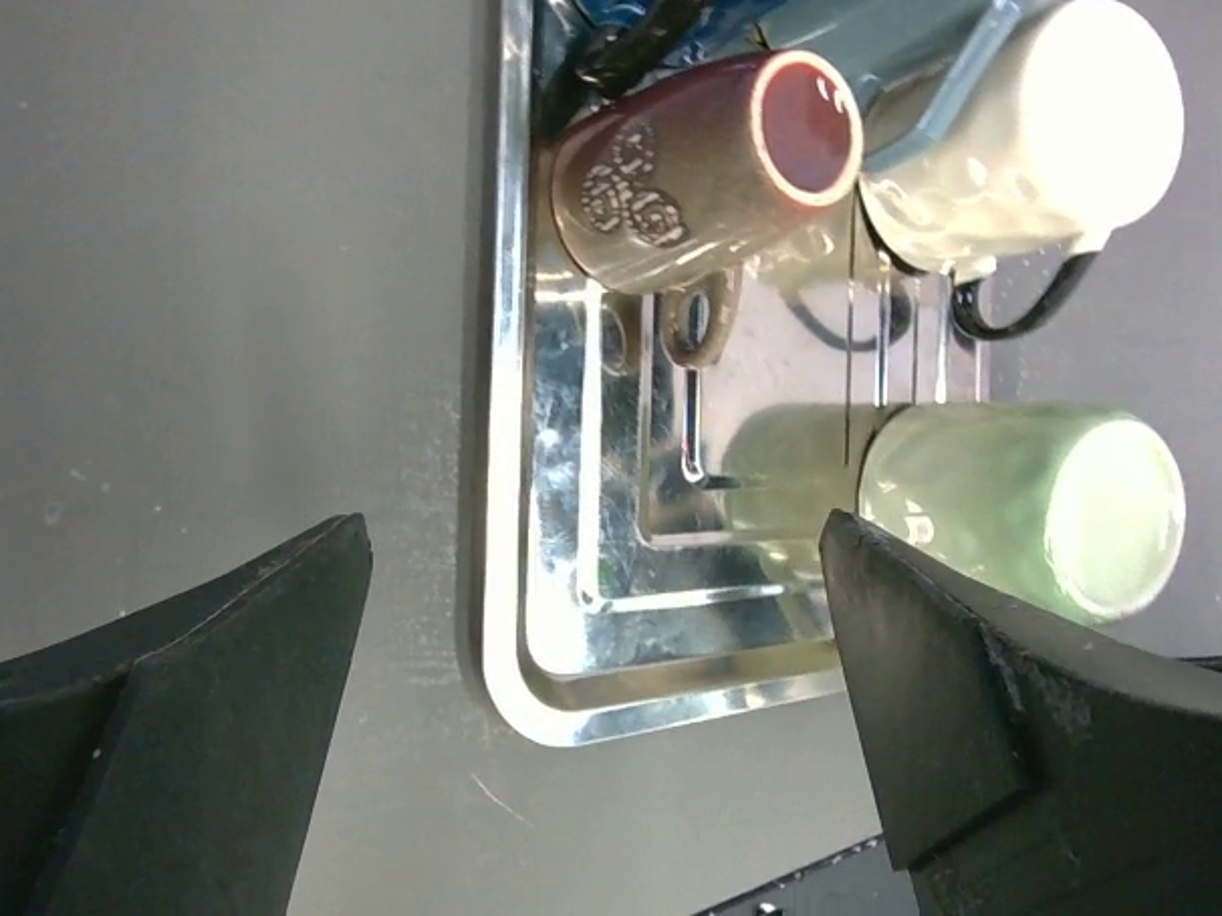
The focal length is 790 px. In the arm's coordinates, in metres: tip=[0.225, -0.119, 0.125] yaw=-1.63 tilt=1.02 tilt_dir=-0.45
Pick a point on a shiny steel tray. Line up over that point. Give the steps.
Shiny steel tray: pixel (660, 493)
Spot straight below the gripper: (409, 505)
Offset right in the picture ≈ 0.095 m
Offset up in the picture ≈ 0.002 m
Picture right, in the arm's axes = (cos(yaw), sin(yaw)) = (cos(-1.63), sin(-1.63)) = (-0.059, -0.998)
Picture up, in the arm's axes = (-sin(yaw), cos(yaw)) = (0.998, -0.059)
Move = offset right × picture right + offset up × picture up = 0.095 × (-0.059, -0.998) + 0.002 × (0.998, -0.059) = (-0.004, -0.095) m
Target = tip + move = (0.225, -0.119) + (-0.004, -0.095) = (0.221, -0.214) m
Distance to move = √((-0.004)² + (-0.095)²) = 0.095 m
Lined up already (within 0.02 m)? 0.095 ≥ 0.02, so no
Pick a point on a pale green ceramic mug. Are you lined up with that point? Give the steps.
Pale green ceramic mug: pixel (1053, 503)
Spot straight below the gripper: (409, 505)
Offset right in the picture ≈ 0.197 m
Offset up in the picture ≈ -0.001 m
Picture right, in the arm's axes = (cos(yaw), sin(yaw)) = (cos(-1.63), sin(-1.63)) = (-0.059, -0.998)
Picture up, in the arm's axes = (-sin(yaw), cos(yaw)) = (0.998, -0.059)
Move = offset right × picture right + offset up × picture up = 0.197 × (-0.059, -0.998) + (-0.001) × (0.998, -0.059) = (-0.013, -0.197) m
Target = tip + move = (0.225, -0.119) + (-0.013, -0.197) = (0.212, -0.316) m
Distance to move = √((-0.013)² + (-0.197)²) = 0.197 m
Lined up (within 0.02 m)? 0.197 ≥ 0.02, so no
